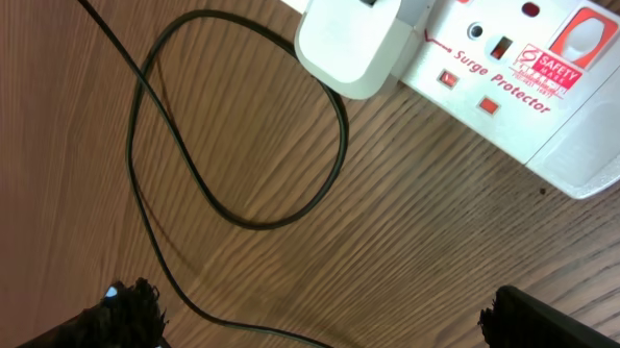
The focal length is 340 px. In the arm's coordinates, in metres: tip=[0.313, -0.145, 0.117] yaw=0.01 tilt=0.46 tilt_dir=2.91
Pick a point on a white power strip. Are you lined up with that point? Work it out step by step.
White power strip: pixel (543, 70)
Spot straight below the gripper: (423, 176)
Gap right in the picture ≈ 0.050 m
Gap up in the picture ≈ 0.062 m
Picture right, in the arm's axes = (cos(yaw), sin(yaw)) = (cos(0.01), sin(0.01)) = (1.000, 0.010)
Picture up, in the arm's axes = (-sin(yaw), cos(yaw)) = (-0.010, 1.000)
Move = gap right × picture right + gap up × picture up = 0.050 × (1.000, 0.010) + 0.062 × (-0.010, 1.000) = (0.049, 0.062) m
Target = tip + move = (0.313, -0.145) + (0.049, 0.062) = (0.362, -0.083) m
Distance to move = √(0.049² + 0.062²) = 0.079 m
Lined up (within 0.02 m)? 0.079 ≥ 0.02, so no
